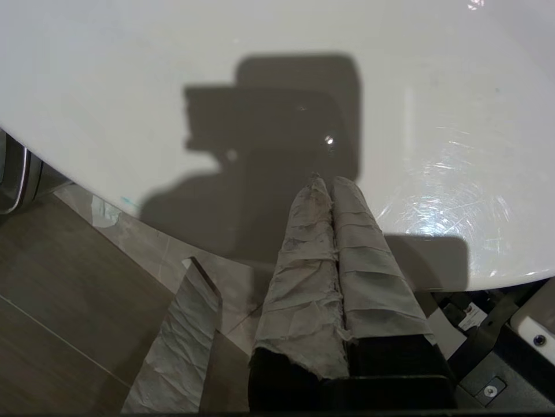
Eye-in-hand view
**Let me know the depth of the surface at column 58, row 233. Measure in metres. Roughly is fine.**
about 0.70 m

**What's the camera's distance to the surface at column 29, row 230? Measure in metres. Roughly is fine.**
about 0.65 m

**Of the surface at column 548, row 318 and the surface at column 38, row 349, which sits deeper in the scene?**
the surface at column 38, row 349

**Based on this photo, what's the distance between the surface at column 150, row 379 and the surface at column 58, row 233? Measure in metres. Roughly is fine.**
about 0.38 m

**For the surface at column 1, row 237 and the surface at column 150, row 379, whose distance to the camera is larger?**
the surface at column 1, row 237

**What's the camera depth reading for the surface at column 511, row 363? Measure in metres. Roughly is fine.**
about 0.35 m

